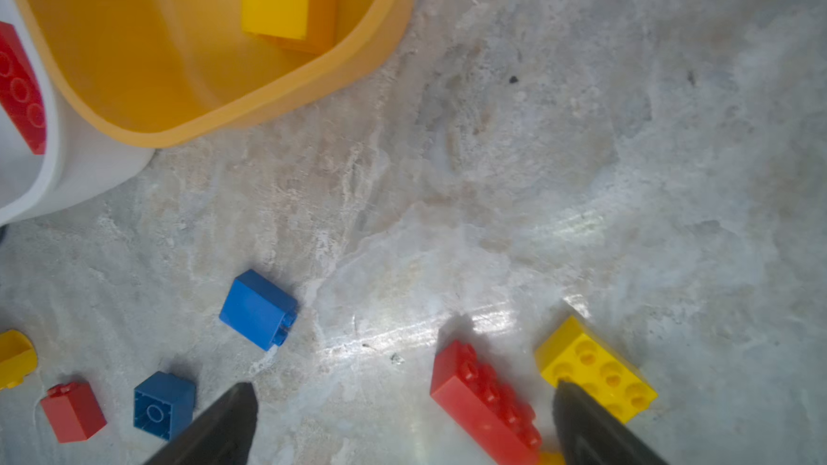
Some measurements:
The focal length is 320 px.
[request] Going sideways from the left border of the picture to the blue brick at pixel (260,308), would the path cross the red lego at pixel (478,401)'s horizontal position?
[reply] No.
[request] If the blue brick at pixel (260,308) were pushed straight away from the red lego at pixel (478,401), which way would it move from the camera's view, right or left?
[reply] Left.
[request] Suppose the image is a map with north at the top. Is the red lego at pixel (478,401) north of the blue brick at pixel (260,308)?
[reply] No.
